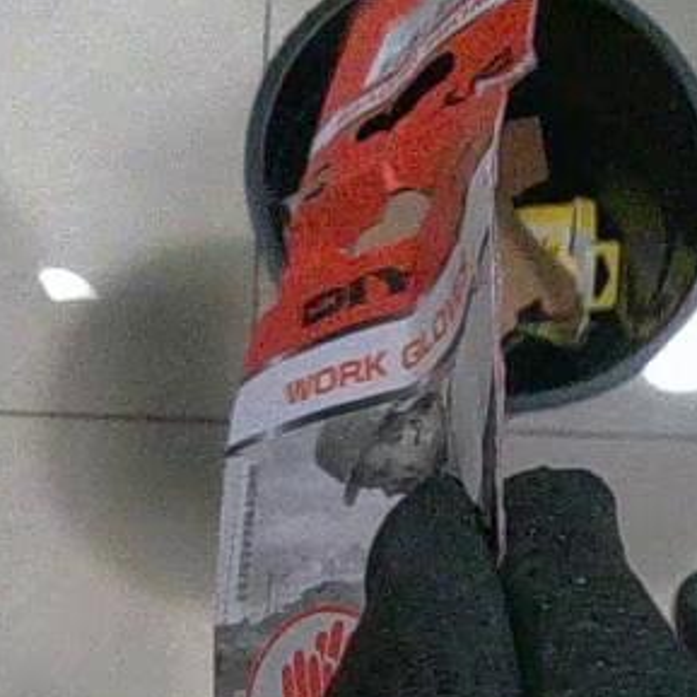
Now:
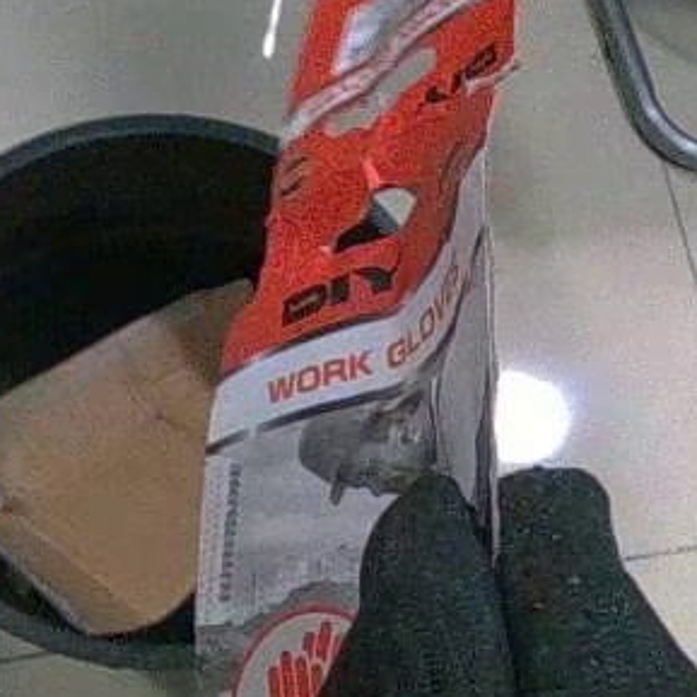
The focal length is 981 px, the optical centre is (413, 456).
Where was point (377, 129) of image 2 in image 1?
moved
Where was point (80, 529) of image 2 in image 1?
hidden
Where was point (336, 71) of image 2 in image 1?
moved
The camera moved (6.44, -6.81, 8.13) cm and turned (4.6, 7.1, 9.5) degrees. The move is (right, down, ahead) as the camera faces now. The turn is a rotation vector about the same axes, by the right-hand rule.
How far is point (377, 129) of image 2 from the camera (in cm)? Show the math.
Same point in image 1: it moved, so can't triangulate
Estimated depth ≈ 15.3 cm
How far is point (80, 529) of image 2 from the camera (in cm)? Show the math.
Same point in image 1: hidden, so can't triangulate
Estimated depth ≈ 47.0 cm
